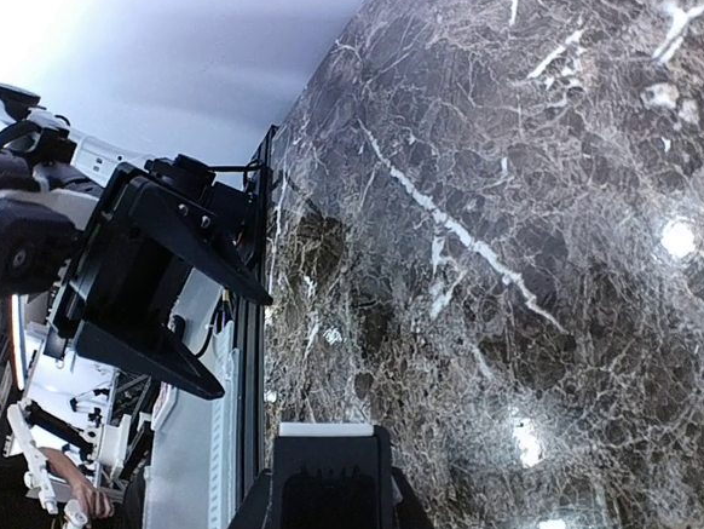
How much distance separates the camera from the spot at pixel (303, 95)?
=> 575 mm
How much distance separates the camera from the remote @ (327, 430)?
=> 75 mm
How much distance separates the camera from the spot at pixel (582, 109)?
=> 153 mm
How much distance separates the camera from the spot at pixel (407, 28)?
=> 340 mm
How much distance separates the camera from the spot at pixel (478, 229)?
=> 189 mm
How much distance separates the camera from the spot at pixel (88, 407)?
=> 2931 mm
